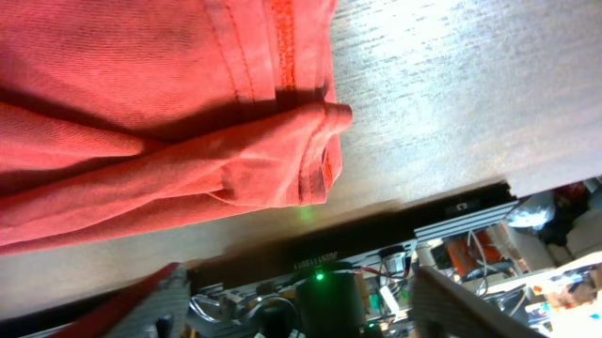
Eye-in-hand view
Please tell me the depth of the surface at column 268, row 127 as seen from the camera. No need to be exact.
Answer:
It's roughly 5 in from the lens.
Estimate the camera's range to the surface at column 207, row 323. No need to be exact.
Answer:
Depth: 14 in.
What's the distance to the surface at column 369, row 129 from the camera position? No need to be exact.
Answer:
It's 7 in away.
